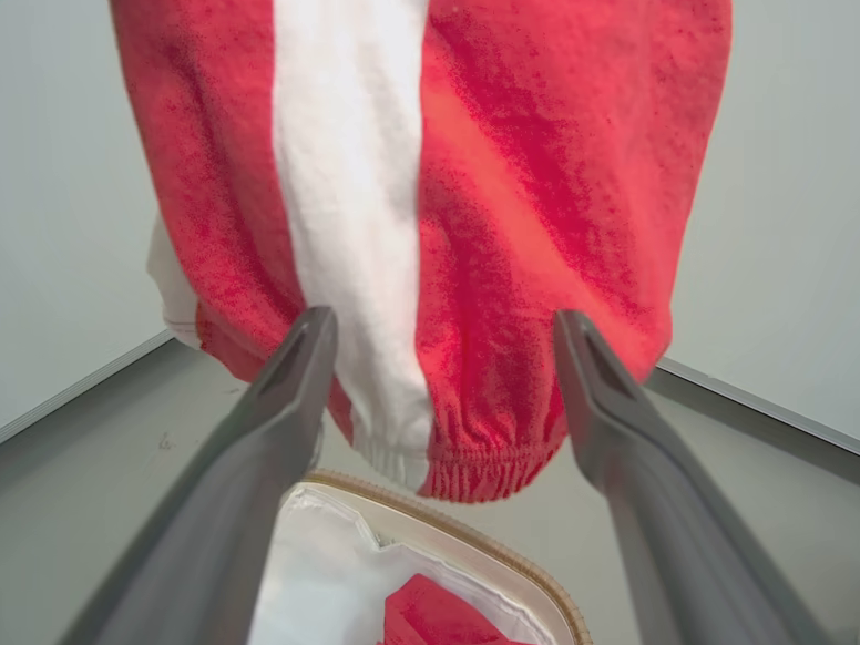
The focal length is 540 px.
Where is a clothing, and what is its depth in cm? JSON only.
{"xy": [427, 51], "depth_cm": 11.9}
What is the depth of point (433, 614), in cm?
40.8
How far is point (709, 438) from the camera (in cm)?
70.8
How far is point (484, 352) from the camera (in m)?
0.124
